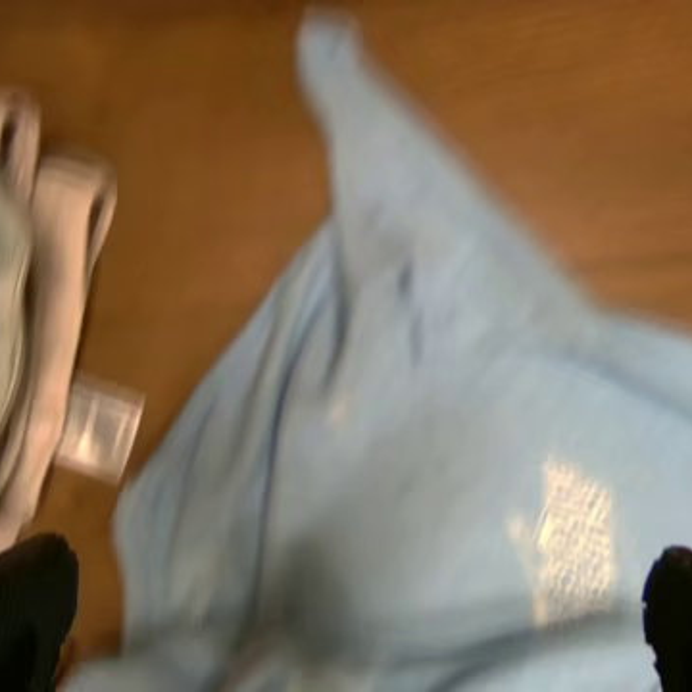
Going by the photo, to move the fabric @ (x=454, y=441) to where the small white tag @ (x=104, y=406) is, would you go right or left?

left

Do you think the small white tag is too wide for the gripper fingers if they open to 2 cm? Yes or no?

yes

